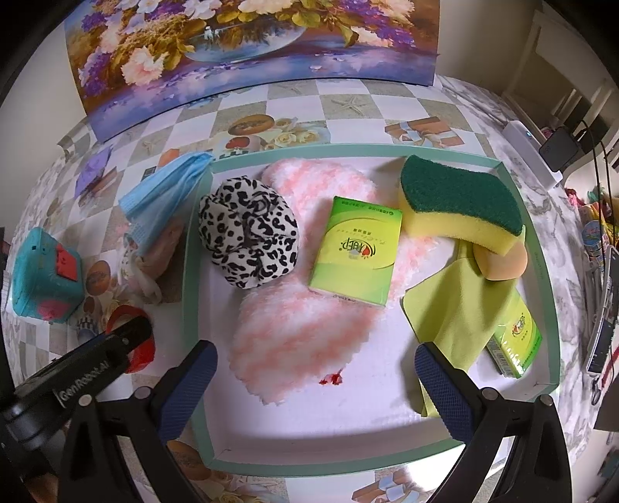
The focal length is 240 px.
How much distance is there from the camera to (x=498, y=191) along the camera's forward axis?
13.6cm

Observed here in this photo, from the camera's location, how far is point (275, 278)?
0.481 ft

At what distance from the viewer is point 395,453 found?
0.116 metres

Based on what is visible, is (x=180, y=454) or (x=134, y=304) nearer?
(x=180, y=454)

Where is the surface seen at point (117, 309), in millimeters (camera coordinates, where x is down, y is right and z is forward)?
(31, -166, 149)

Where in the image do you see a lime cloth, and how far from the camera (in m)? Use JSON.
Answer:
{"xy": [457, 309], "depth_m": 0.140}

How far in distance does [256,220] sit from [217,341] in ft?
0.297

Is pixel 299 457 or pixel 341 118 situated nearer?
pixel 299 457

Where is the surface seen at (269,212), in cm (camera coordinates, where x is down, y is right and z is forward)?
(-3.6, -2.7, 13.8)

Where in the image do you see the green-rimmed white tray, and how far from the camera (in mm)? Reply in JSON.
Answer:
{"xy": [193, 271], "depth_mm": 151}

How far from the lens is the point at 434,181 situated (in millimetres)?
148

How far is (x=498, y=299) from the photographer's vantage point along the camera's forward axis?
13.6cm

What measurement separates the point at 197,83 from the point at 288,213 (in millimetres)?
300

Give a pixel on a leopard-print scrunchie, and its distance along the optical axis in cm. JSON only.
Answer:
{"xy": [249, 236], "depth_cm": 13.4}

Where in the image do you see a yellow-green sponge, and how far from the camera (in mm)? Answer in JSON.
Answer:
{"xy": [460, 204], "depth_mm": 133}

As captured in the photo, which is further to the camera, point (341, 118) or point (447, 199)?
point (341, 118)

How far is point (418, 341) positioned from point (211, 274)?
0.161 metres

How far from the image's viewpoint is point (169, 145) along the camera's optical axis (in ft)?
0.739

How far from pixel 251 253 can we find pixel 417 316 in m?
0.120

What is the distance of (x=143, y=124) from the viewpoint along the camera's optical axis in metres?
0.253

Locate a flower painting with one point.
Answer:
(247, 50)

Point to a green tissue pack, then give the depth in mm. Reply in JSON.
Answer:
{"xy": [354, 252], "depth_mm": 136}

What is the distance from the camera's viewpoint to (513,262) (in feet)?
0.445
